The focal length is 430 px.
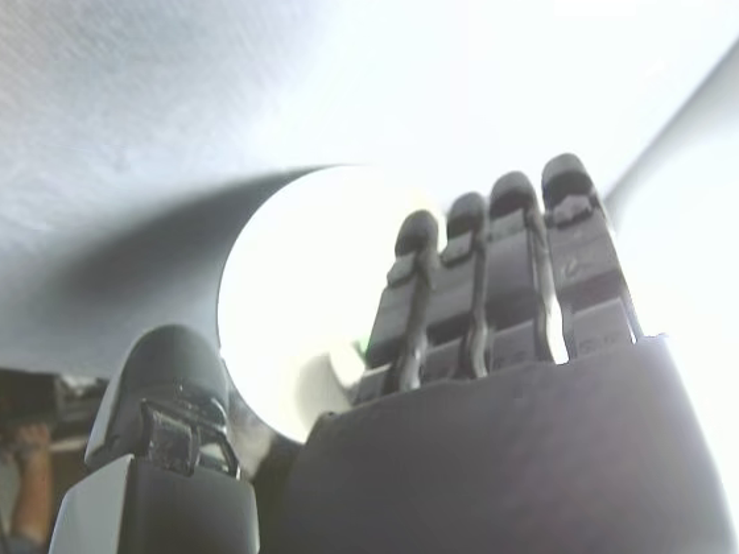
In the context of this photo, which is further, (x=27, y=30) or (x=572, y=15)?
(x=572, y=15)

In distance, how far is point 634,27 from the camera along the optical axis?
262mm

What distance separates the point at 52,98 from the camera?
0.18 m

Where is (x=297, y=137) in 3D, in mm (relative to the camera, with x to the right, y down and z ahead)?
(-38, -75, 248)

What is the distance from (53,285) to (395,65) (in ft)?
0.81

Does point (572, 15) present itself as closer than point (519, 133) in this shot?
Yes

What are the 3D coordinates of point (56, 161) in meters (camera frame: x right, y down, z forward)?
(-0.135, -0.050, 0.205)

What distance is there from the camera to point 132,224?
0.27 metres

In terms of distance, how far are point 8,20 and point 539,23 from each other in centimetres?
22.4

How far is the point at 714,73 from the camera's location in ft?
1.15

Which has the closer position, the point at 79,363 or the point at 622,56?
the point at 622,56

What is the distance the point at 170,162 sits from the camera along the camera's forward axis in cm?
23.2

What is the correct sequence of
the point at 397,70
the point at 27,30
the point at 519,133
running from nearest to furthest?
the point at 27,30 < the point at 397,70 < the point at 519,133

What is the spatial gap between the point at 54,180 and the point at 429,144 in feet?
0.67

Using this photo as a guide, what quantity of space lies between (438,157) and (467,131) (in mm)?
28

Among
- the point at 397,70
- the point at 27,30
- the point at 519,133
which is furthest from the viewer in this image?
the point at 519,133

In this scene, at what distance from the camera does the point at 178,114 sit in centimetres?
20.6

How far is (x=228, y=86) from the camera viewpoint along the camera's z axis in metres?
0.20

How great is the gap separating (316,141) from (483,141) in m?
0.13

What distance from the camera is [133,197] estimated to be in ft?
0.80

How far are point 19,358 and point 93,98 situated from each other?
0.883 ft

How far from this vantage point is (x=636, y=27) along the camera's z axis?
0.26 meters

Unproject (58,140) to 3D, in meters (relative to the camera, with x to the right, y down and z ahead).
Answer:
(-0.127, -0.056, 0.195)
